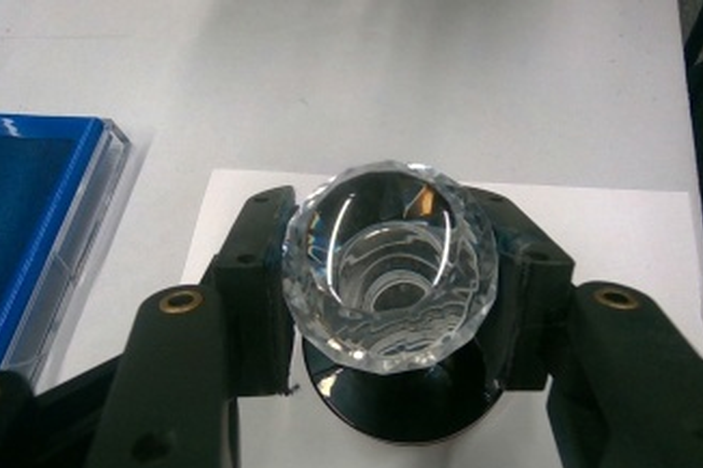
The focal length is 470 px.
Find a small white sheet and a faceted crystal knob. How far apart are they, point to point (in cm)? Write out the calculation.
Small white sheet: pixel (594, 236), depth: about 13.3 cm
Faceted crystal knob: pixel (391, 264), depth: about 9.2 cm
Gap across the image: about 6.2 cm
Depth gap = 13.3 - 9.2 = 4.1 cm
Distance = sqrt(gap across the image^2 + depth gap^2) = sqrt(6.2^2 + 4.1^2) = 7.4 cm
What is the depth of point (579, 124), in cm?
14.8
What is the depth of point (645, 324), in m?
0.070
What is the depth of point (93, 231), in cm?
15.8
